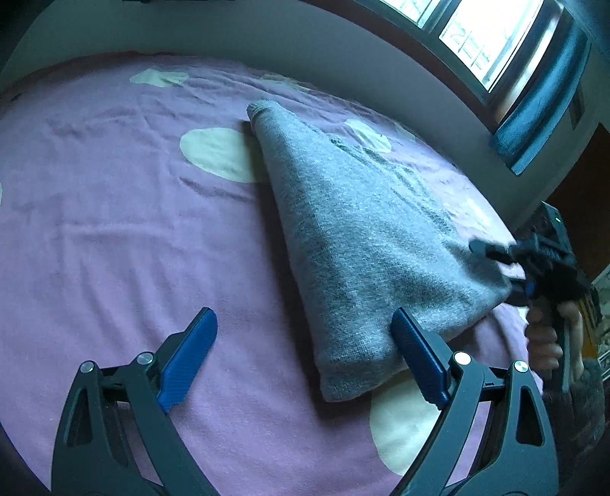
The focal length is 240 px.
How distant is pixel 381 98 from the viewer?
0.58 m

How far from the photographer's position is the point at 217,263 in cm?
12.4

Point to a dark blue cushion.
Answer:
(541, 115)

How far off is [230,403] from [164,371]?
36 millimetres

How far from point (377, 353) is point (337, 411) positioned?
3.9 cm

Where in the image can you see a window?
[477,38]

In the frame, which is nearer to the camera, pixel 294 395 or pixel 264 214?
pixel 294 395

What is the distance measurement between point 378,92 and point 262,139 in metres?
0.58

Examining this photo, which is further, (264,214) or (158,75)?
(158,75)

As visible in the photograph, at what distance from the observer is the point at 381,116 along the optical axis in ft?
1.71

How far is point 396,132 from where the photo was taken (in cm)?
52.0

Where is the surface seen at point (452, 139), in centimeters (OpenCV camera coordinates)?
(60.1, -43.5, 74.2)

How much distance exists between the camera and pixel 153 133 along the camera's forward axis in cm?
16.4

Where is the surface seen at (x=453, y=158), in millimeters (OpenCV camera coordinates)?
(649, -383, 816)

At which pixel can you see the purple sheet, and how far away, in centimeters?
[114, 229], 10.2 centimeters

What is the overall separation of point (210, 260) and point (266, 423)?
3.51 inches

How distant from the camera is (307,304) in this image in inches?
4.55

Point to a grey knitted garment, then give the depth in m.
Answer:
(362, 229), 0.131 m

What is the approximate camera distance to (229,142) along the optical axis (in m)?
0.20

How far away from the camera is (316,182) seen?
0.15 m

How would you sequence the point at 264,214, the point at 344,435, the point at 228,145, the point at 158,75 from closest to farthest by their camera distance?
1. the point at 344,435
2. the point at 264,214
3. the point at 228,145
4. the point at 158,75
